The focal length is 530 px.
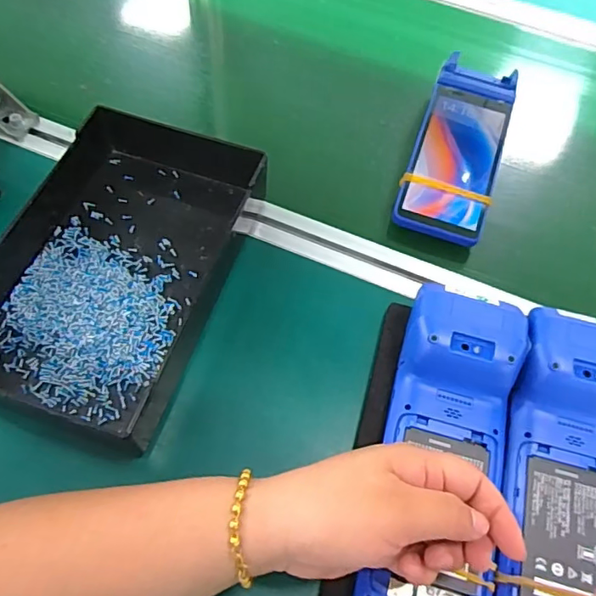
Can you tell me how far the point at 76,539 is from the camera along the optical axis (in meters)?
0.274

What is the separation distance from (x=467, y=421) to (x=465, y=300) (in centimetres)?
8.4

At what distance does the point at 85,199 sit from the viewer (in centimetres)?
47.6

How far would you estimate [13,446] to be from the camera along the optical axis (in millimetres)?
395

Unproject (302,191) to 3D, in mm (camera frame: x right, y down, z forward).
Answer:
(4, -100, 492)

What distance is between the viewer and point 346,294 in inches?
17.32

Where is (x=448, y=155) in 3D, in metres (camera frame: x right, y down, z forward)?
(0.143, -0.135, 0.496)

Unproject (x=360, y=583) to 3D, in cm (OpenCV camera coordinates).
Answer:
(3.8, 17.2, 31.9)

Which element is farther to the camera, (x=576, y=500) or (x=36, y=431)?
(x=36, y=431)

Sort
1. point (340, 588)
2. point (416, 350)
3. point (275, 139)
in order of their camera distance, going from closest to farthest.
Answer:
point (340, 588)
point (416, 350)
point (275, 139)

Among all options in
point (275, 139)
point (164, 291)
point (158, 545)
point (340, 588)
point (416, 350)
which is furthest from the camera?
point (275, 139)

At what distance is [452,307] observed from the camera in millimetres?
372

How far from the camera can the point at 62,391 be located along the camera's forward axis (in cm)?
38.1

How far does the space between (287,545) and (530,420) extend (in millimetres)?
201

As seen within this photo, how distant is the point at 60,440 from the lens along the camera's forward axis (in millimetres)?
394

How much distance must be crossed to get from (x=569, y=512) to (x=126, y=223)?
1.315ft

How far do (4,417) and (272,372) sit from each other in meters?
0.200

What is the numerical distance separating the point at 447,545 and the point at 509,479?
88 millimetres

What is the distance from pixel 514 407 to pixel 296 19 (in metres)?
0.539

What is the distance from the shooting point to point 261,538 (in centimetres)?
26.7

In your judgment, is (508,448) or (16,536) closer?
(16,536)

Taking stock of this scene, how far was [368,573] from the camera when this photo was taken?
32.0 cm
